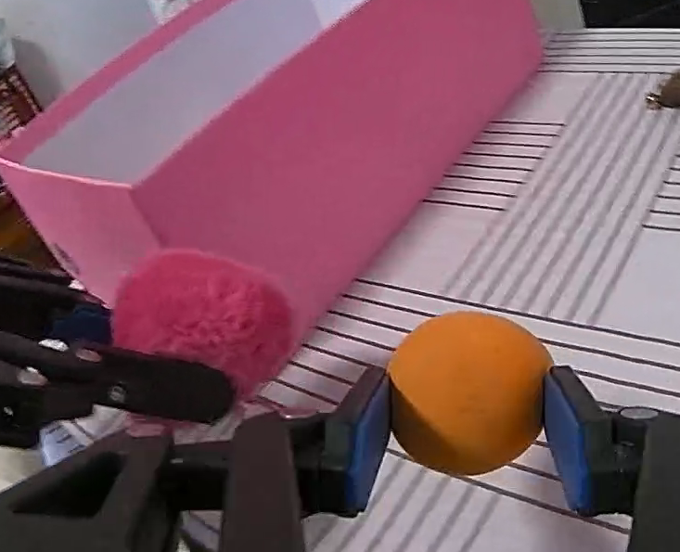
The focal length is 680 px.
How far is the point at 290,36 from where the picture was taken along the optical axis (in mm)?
532

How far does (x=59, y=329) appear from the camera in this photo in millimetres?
242

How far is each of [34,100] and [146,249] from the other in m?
1.50

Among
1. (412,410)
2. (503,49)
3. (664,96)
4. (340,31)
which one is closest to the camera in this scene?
(412,410)

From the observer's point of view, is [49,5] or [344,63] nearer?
[344,63]

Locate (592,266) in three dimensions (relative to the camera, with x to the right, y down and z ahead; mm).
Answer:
(105, -3, 276)

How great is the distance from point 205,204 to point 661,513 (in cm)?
23.0

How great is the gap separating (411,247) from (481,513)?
0.512ft

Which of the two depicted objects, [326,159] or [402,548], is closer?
[402,548]

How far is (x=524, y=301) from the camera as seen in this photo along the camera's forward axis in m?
0.28

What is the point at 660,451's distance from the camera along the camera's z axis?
0.08 metres

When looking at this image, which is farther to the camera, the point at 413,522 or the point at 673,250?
the point at 673,250

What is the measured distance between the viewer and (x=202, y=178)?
26.9 centimetres

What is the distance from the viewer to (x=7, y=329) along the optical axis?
0.24m

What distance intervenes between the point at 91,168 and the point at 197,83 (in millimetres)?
102

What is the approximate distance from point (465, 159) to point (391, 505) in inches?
8.40

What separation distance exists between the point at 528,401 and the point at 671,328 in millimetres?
127

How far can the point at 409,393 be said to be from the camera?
5.58 inches

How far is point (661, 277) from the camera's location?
0.25 m

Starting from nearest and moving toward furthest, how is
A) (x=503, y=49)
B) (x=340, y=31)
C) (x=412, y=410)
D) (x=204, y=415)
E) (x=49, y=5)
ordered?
(x=412, y=410) → (x=204, y=415) → (x=340, y=31) → (x=503, y=49) → (x=49, y=5)

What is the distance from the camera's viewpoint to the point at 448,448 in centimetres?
13.8

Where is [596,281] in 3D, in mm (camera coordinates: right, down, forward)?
(104, 3, 269)

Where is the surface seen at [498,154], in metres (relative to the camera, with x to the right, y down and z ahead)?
(0.087, -0.067, 0.371)
